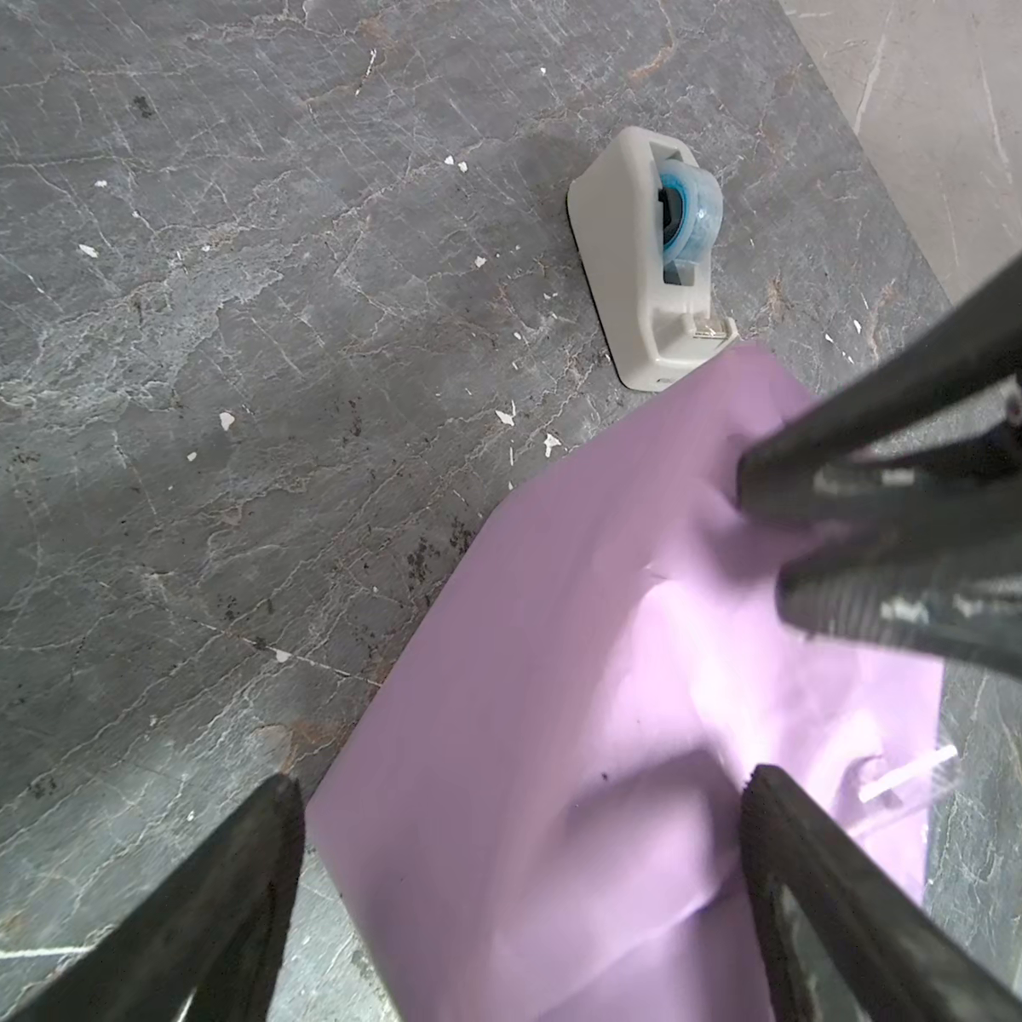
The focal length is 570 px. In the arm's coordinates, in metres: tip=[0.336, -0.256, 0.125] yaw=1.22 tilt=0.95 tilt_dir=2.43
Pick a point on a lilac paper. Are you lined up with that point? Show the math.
Lilac paper: pixel (526, 806)
Where the gripper would land if lowered vertically: (517, 814)
Gap right in the picture ≈ -0.006 m
Gap up in the picture ≈ 0.003 m
Picture right, in the arm's axes = (cos(yaw), sin(yaw)) = (cos(1.22), sin(1.22)) = (0.344, 0.939)
Picture up, in the arm's axes = (-sin(yaw), cos(yaw)) = (-0.939, 0.344)
Move = gap right × picture right + gap up × picture up = -0.006 × (0.344, 0.939) + 0.003 × (-0.939, 0.344) = (-0.005, -0.005) m
Target = tip + move = (0.336, -0.256) + (-0.005, -0.005) = (0.331, -0.261) m
Distance to move = √((-0.005)² + (-0.005)²) = 0.007 m
Lined up (within 0.02 m)? 0.007 < 0.02, so yes
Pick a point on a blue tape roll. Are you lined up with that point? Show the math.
Blue tape roll: pixel (686, 179)
Where the gripper would land if lowered vertically: (517, 814)
Gap right in the picture ≈ 0.113 m
Gap up in the picture ≈ 0.242 m
Picture right, in the arm's axes = (cos(yaw), sin(yaw)) = (cos(1.22), sin(1.22)) = (0.344, 0.939)
Picture up, in the arm's axes = (-sin(yaw), cos(yaw)) = (-0.939, 0.344)
Move = gap right × picture right + gap up × picture up = 0.113 × (0.344, 0.939) + 0.242 × (-0.939, 0.344) = (-0.188, 0.189) m
Target = tip + move = (0.336, -0.256) + (-0.188, 0.189) = (0.148, -0.067) m
Distance to move = √((-0.188)² + 0.189²) = 0.267 m
Lined up (within 0.02 m)? 0.267 ≥ 0.02, so no
